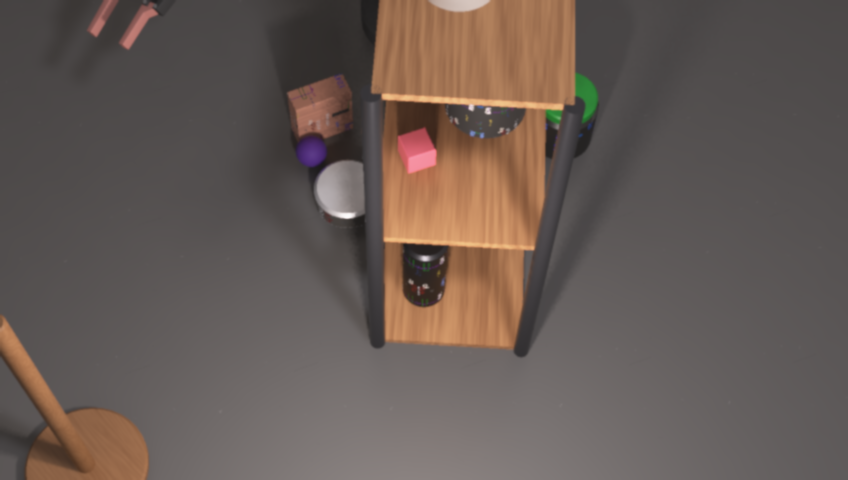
Compared to 0.06 m, is the block at <416, 150> wider? (Y/N)
N
Jaw opening for the box at <321, 108>, in m?
That'd be about 0.08 m.
Need the closer of the can at <341, 194> and the block at <416, 150> to the camera.
That would be the block.
